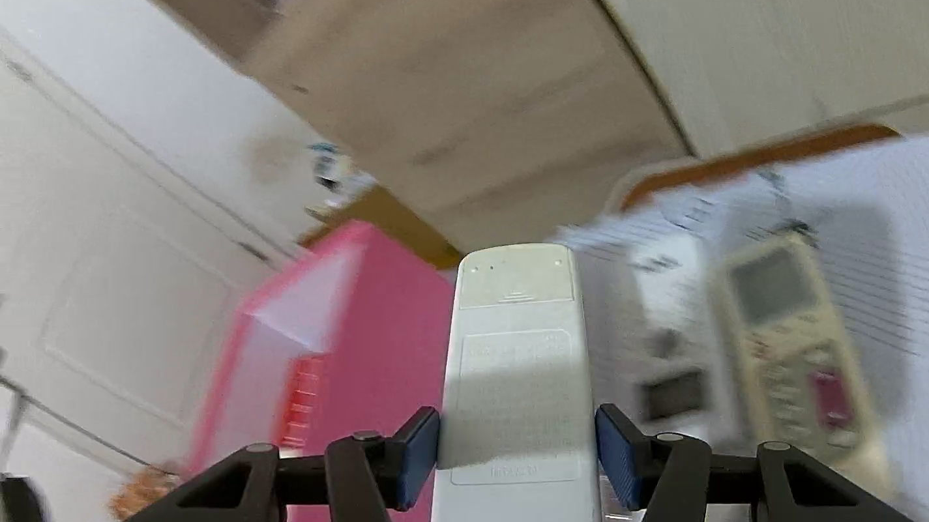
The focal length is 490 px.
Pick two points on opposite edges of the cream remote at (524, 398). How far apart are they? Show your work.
Real size ≈ 4.3 cm
Edges: (443, 398), (591, 398)
Size in the image = 591 - 443 = 148 px
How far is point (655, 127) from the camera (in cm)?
57.6
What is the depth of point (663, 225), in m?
0.280
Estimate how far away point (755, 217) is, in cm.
24.0
